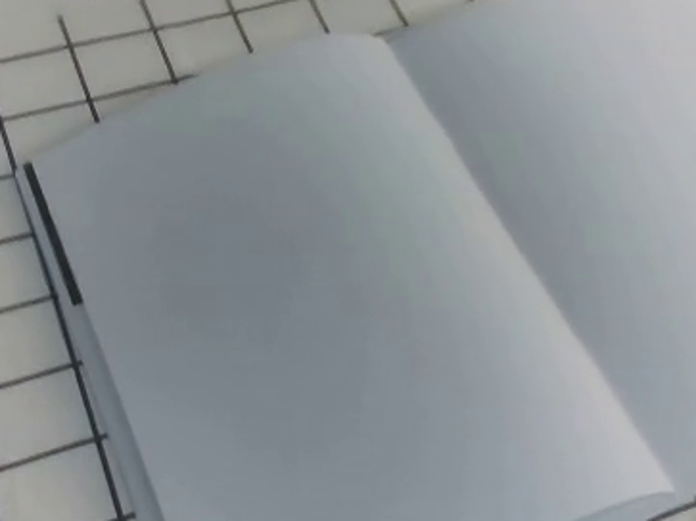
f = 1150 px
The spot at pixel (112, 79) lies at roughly 62.0 cm from the camera.
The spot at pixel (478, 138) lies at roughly 59.5 cm from the camera.
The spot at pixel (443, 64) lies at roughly 62.5 cm from the camera.
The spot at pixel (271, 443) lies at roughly 50.1 cm from the camera.
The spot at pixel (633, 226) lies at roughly 56.3 cm from the camera.
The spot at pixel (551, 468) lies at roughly 49.4 cm from the camera.
